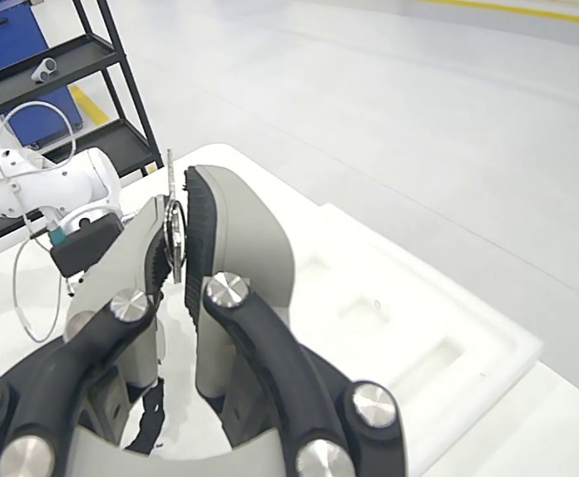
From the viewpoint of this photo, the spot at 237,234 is 0.10m away.
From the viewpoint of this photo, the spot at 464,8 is 2.75m away.
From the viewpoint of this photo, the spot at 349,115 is 1.97m away.
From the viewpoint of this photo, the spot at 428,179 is 1.61m away.
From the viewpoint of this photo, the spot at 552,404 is 0.47m away.
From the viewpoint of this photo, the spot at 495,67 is 2.15m away.
